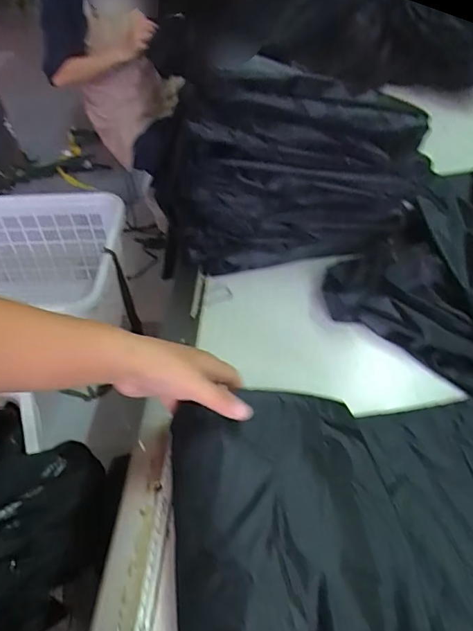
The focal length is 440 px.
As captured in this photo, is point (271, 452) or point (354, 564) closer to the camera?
point (354, 564)

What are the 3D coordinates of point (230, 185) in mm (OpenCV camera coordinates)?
(-7, -168, 572)

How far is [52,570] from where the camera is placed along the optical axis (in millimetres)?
734

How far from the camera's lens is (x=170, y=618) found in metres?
0.371

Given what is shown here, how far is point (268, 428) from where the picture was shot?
39.5 cm

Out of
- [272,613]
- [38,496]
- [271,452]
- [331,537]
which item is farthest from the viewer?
[38,496]

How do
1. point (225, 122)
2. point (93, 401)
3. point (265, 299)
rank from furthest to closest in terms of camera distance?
point (93, 401), point (265, 299), point (225, 122)

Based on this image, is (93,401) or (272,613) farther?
(93,401)

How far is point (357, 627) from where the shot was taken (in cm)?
30.2

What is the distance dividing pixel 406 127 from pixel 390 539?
1.481ft

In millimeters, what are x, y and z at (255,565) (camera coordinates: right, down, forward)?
(14, 183, 328)

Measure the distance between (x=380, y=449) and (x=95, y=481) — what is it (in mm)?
661

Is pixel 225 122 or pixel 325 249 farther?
pixel 325 249

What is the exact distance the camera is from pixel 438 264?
594mm

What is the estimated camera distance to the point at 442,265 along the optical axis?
59.3 centimetres

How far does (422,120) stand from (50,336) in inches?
19.15

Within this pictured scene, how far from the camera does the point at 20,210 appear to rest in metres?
1.582

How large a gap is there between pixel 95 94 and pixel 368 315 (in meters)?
1.402

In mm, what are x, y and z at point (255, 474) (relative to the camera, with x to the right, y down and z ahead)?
(16, 132, 370)

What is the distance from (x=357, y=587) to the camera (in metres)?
0.322

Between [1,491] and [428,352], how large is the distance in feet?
2.476

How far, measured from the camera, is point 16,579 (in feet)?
2.297

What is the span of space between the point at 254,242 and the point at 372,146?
7.77 inches
